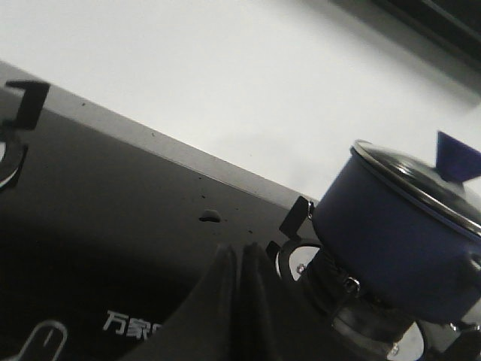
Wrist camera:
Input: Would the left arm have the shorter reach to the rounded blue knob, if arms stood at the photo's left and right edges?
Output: No
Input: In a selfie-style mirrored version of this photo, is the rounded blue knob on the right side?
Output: No
